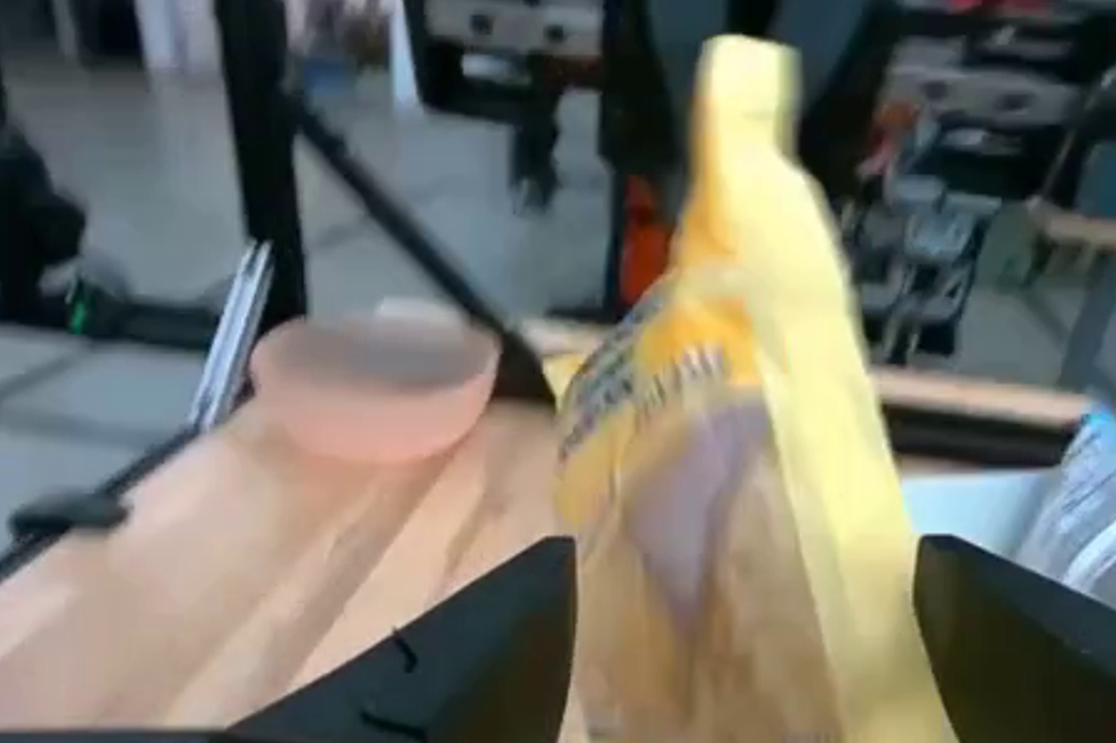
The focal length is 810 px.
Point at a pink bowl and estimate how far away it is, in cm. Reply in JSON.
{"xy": [349, 372], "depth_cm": 63.0}
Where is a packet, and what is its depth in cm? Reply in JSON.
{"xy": [748, 659], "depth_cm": 11.5}
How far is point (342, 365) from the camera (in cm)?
63.0
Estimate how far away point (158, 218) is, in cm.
314.8
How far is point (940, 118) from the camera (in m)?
0.217
